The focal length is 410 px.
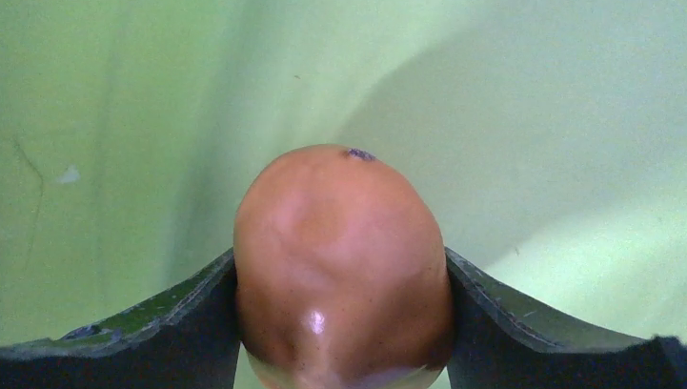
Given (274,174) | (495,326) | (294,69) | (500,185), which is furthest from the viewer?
(500,185)

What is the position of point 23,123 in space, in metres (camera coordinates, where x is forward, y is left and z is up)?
(0.140, 0.110, 0.024)

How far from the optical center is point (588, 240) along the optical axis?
0.172 meters

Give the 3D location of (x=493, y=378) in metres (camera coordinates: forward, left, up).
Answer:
(0.087, -0.032, -0.040)

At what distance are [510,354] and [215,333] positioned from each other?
69mm

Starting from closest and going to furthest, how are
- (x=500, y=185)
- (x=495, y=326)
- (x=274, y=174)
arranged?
(x=495, y=326)
(x=274, y=174)
(x=500, y=185)

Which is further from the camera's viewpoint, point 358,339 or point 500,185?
point 500,185

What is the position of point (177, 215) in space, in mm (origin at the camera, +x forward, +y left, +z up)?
(156, 63, -8)

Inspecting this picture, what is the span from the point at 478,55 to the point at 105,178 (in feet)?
0.459

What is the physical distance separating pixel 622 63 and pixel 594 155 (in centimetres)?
3.4

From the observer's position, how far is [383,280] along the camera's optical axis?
0.100m

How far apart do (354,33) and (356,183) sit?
0.186 ft

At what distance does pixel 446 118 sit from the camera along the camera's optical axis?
148mm

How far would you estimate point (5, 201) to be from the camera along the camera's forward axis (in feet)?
0.490

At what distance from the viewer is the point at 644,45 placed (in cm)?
14.4

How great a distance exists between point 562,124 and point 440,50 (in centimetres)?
5.5

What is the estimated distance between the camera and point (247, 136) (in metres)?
0.145

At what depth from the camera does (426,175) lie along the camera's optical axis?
15.6 centimetres

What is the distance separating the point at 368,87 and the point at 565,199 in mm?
92

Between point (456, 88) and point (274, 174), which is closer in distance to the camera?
point (274, 174)

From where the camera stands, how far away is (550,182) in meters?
0.161

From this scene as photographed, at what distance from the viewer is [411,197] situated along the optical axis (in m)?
0.115

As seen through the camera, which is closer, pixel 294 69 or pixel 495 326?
pixel 495 326
